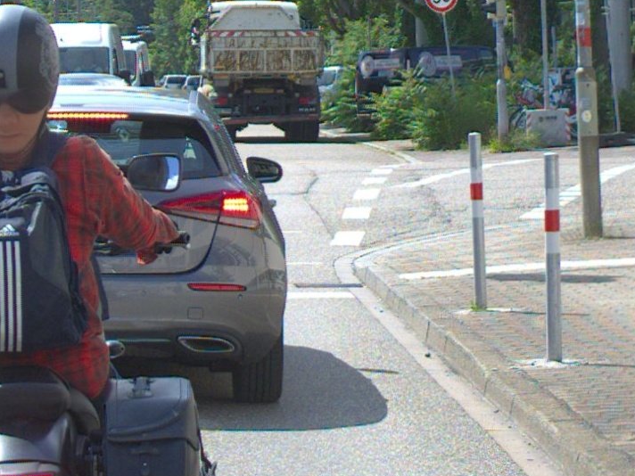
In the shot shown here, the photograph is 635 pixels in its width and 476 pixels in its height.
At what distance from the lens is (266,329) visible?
1319cm

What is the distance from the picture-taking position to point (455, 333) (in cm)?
1708

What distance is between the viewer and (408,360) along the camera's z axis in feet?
53.3

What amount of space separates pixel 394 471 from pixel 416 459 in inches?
12.5

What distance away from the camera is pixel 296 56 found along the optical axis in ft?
213

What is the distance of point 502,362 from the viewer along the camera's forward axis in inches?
586

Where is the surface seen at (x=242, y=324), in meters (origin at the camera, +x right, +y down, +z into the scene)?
(-0.33, 0.37, 13.25)

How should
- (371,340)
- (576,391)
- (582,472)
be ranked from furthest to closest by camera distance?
(371,340), (576,391), (582,472)

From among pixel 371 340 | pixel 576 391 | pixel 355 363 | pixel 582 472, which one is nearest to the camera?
pixel 582 472

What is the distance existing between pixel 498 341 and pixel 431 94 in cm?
4910

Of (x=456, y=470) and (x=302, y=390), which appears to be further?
(x=302, y=390)

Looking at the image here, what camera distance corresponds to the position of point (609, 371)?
46.5 ft

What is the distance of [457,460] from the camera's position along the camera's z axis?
1185 centimetres

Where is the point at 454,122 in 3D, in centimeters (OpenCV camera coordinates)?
(245, -206, 5480)

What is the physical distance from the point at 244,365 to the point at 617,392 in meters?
1.64

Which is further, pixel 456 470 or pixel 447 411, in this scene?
pixel 447 411

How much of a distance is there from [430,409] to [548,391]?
1.89ft

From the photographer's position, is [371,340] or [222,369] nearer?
[222,369]

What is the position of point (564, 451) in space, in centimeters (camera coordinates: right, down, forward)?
(97, 84, 1210)

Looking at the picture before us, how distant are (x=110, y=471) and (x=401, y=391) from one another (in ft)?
25.7

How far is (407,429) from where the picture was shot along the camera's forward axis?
13.1m

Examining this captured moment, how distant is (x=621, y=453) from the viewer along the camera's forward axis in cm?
1140

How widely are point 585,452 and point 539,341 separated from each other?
4.29m
